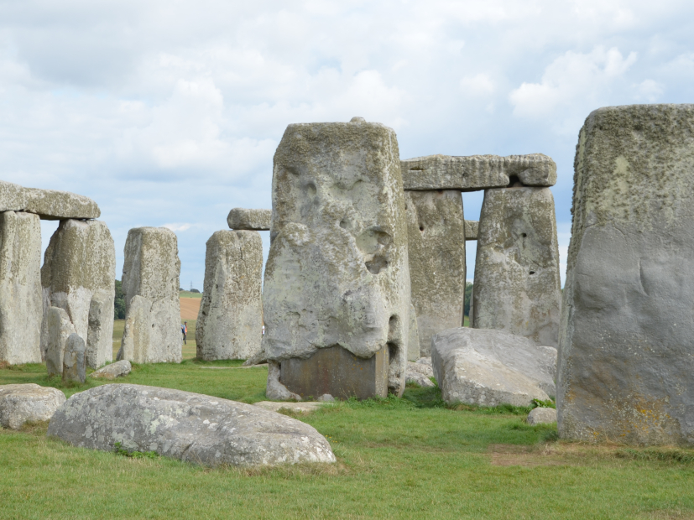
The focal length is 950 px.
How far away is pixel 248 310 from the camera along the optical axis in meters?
21.5

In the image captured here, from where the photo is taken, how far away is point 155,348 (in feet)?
62.2

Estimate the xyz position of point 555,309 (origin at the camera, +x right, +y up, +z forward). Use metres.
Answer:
(4.36, -1.04, 20.11)

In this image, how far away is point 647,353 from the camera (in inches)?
310

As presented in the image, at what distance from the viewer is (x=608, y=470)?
7072 mm

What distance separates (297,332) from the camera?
12200 millimetres

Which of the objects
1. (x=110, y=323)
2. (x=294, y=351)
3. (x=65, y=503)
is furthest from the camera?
(x=110, y=323)

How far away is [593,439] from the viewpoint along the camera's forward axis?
26.2 ft

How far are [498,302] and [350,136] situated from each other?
904cm

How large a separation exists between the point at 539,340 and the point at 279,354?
9.20m

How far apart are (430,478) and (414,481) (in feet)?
0.74

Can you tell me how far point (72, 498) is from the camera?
5.61 m

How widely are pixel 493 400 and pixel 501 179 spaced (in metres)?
10.2

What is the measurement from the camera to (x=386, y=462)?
7.36 m

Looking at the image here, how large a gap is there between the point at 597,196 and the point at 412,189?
540 inches

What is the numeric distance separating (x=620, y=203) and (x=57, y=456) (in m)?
4.91

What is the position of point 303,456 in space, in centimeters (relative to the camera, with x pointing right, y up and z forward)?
(-31, -139, 672)

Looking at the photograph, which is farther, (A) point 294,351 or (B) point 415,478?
(A) point 294,351

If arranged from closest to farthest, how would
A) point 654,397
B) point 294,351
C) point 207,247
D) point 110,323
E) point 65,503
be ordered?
point 65,503 → point 654,397 → point 294,351 → point 110,323 → point 207,247

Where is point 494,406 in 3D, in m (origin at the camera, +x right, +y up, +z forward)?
(1.74, -1.73, 11.31)

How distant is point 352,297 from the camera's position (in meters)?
11.9

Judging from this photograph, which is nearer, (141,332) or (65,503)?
(65,503)

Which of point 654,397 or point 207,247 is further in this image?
point 207,247
